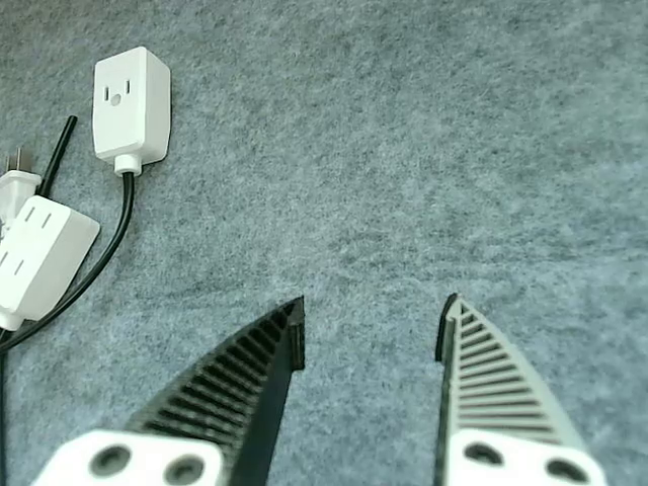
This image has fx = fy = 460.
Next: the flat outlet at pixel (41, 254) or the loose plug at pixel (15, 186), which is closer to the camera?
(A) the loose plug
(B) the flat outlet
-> B
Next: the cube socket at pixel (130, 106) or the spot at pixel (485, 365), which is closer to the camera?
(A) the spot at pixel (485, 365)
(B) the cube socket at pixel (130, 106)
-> A
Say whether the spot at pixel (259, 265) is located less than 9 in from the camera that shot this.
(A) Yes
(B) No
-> A
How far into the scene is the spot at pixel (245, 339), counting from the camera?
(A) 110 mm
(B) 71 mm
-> A
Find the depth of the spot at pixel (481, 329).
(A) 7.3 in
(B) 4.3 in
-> B
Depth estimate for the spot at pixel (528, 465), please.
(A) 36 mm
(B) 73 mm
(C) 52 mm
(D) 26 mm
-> B
